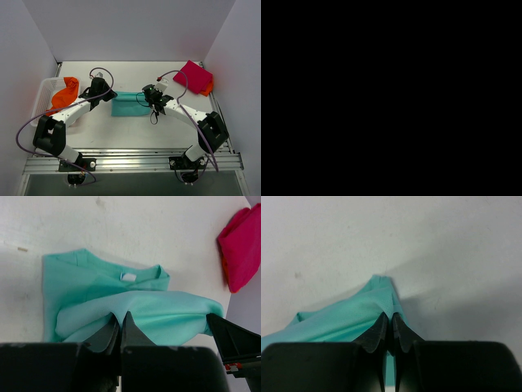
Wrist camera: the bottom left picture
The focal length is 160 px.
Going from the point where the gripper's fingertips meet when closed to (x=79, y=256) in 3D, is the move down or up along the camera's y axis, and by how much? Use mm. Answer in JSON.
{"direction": "up", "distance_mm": 75}

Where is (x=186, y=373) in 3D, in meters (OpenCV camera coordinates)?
(0.011, 0.014, 0.030)

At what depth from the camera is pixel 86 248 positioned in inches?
9.50

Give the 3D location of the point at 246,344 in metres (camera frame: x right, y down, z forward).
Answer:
(0.174, 0.073, 0.237)

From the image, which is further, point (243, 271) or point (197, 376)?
point (243, 271)

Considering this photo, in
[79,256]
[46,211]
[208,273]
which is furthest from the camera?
[208,273]

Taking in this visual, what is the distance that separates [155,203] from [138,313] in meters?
0.242

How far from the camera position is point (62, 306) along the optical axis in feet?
0.759

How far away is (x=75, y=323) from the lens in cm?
18.6

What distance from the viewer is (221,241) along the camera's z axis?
18.47 inches

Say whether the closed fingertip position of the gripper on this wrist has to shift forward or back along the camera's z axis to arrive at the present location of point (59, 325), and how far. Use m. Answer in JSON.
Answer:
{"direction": "forward", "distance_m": 0.067}

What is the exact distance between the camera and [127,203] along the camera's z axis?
27.1cm

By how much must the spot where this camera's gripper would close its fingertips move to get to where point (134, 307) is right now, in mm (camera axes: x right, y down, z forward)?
(11, -5, 25)

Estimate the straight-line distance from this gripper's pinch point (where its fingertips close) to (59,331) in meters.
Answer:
0.118

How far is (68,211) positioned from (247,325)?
737 millimetres

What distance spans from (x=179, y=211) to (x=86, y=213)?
0.228 meters

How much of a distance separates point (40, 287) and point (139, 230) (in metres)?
0.196

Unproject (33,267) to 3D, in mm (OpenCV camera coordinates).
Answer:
(-123, -35, 202)

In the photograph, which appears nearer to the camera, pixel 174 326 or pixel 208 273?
pixel 174 326

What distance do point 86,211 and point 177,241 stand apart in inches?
8.85

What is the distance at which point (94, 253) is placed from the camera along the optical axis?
0.250 m

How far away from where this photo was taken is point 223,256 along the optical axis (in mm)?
522

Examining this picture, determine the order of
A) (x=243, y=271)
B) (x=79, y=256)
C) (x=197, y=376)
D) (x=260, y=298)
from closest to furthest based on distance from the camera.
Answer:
(x=197, y=376)
(x=79, y=256)
(x=243, y=271)
(x=260, y=298)

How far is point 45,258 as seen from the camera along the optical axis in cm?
20.9

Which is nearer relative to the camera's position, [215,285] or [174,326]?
[174,326]

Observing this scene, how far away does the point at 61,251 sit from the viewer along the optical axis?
220 millimetres

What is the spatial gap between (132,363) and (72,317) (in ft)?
0.592
